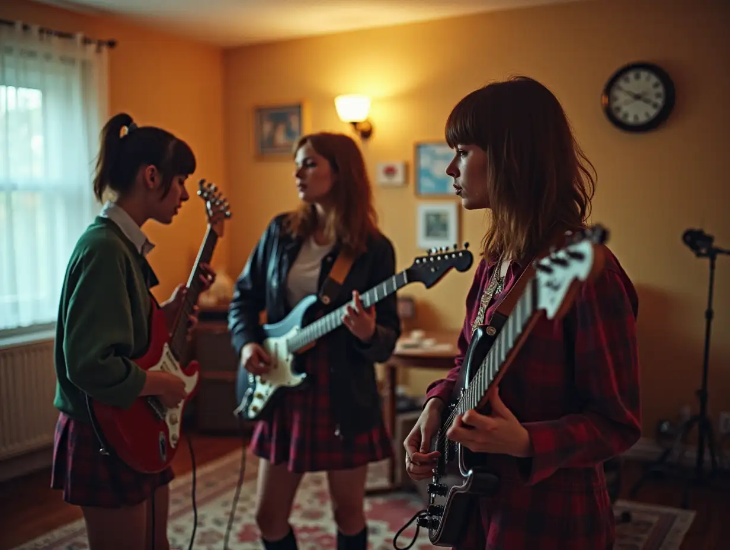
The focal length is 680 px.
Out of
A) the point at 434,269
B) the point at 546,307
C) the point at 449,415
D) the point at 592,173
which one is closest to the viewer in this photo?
the point at 546,307

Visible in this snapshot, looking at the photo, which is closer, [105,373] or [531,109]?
[531,109]

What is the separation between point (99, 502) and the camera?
60.2 inches

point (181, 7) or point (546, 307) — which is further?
point (181, 7)

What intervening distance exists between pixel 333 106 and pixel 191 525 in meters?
2.69

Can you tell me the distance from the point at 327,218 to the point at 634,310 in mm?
1121

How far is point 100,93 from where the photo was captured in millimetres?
3686

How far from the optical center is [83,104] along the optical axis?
11.9 feet

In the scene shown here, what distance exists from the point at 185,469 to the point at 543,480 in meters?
2.83

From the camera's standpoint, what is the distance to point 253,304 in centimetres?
222

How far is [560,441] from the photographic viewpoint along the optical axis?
99cm

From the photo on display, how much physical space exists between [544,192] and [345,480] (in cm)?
121

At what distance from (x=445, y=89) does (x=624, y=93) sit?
3.30ft

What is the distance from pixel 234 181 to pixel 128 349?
339 centimetres

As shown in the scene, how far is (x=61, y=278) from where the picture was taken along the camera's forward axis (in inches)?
142

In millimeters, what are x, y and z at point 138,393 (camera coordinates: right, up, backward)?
(-511, -268, -1546)

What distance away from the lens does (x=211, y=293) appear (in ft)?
14.2

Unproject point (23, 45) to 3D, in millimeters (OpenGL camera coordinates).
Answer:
(-1660, 1115, -3330)

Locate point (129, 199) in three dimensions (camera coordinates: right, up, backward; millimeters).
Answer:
(-577, 185, -1676)

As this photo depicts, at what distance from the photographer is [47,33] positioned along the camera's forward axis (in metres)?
3.44

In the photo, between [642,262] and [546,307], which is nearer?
[546,307]

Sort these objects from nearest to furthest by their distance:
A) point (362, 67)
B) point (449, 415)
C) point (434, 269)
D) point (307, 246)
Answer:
point (449, 415) < point (434, 269) < point (307, 246) < point (362, 67)

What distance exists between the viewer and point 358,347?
196 centimetres
